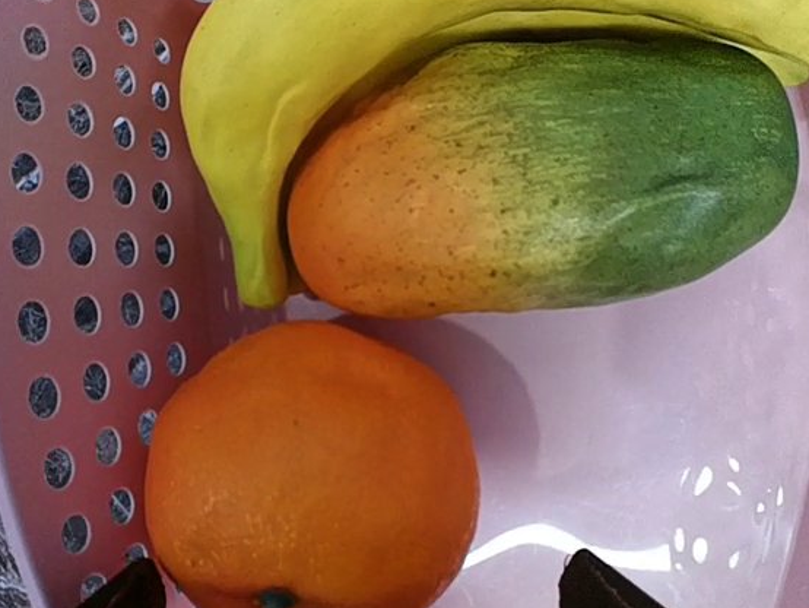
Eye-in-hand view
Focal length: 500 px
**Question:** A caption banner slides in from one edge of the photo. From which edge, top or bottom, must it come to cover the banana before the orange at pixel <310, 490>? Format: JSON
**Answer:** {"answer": "top"}

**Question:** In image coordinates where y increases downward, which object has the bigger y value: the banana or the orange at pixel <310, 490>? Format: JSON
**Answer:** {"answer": "the orange"}

